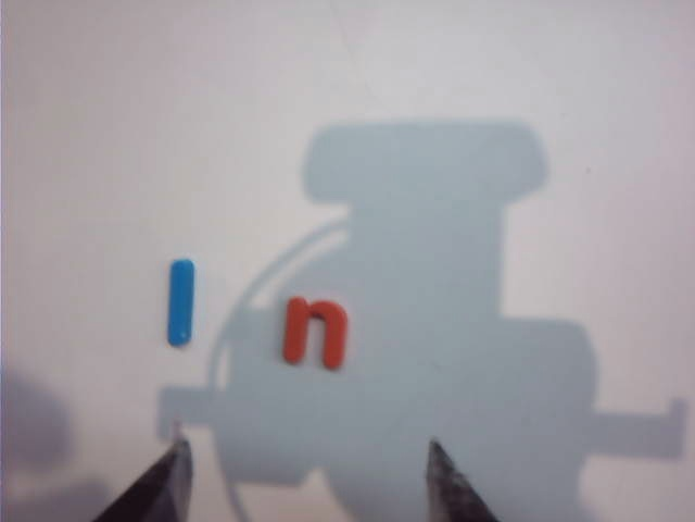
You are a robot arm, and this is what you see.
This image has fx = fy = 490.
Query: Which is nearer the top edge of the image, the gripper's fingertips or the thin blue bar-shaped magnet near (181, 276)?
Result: The thin blue bar-shaped magnet near (181, 276).
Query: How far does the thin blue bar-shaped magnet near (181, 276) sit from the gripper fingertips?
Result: Roughly 0.108 m.
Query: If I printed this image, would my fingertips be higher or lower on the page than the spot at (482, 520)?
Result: Higher.
